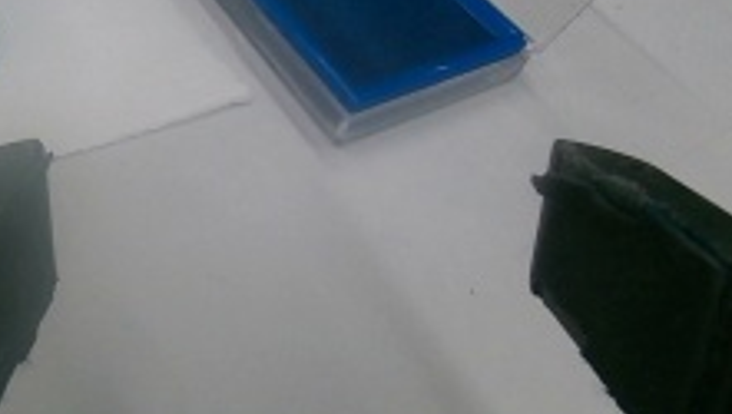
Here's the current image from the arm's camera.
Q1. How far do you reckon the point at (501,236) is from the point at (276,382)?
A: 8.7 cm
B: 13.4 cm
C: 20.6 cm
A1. A: 8.7 cm

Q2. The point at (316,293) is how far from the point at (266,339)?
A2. 2.0 cm.

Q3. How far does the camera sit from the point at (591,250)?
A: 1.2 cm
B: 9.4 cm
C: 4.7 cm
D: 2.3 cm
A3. B: 9.4 cm

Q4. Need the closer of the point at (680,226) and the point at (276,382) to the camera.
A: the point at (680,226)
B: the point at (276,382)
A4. A: the point at (680,226)

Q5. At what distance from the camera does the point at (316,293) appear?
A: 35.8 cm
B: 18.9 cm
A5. B: 18.9 cm

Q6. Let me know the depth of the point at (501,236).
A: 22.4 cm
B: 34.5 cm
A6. A: 22.4 cm

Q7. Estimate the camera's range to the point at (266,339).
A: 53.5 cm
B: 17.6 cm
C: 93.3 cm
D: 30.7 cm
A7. B: 17.6 cm

